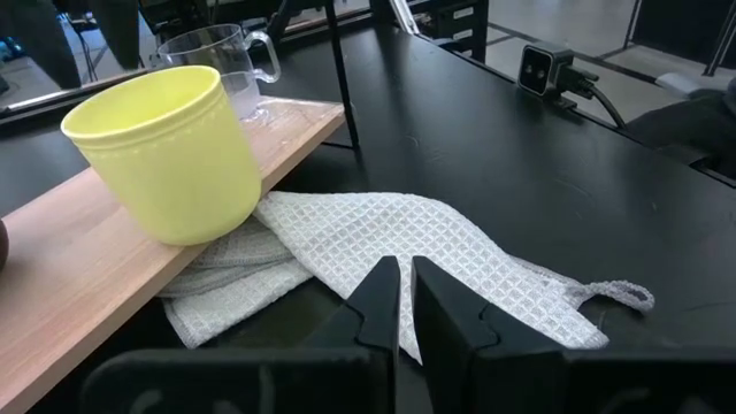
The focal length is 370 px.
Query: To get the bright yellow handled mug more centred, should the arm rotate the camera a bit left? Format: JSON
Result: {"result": "yes"}
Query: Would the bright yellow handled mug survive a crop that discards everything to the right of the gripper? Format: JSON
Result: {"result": "yes"}
